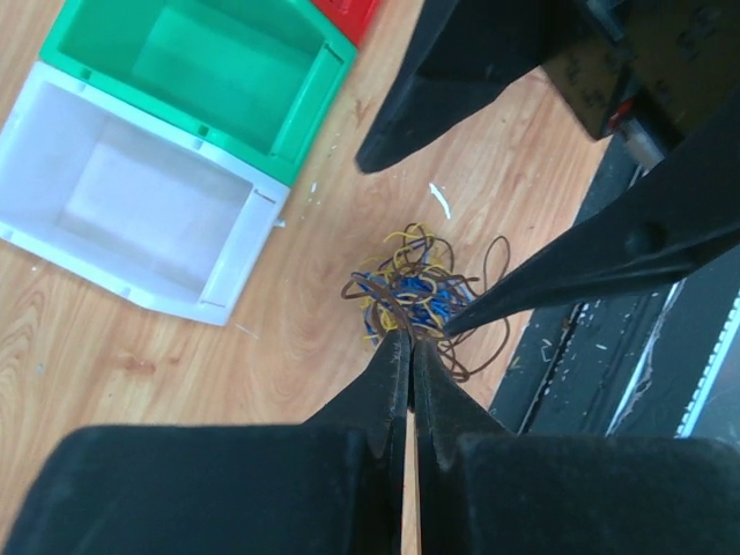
Tell me how far into the scene the surface at x=253, y=290 sits, measured from the camera. Report lengths in centimetres.
Answer: 42.8 cm
what depth is the surface at x=315, y=94 at
Report lengths in centimetres.
Answer: 38.7 cm
How far away does the surface at x=180, y=385 sit from the point where this was shot (centimetres)?
Answer: 43.1 cm
Measure the surface at x=315, y=94 to the surface at x=374, y=326, straight line. Report lengths in centimetres.
Answer: 18.5 cm
From where this photo was taken, how far away is the surface at x=374, y=326 (centimetres)?
Answer: 40.1 cm
the depth at the surface at x=694, y=123 (centimetres)?
Answer: 11.5 cm
Could you check if the surface at x=681, y=408 is closer to the camera than 20 cm?
Answer: Nope
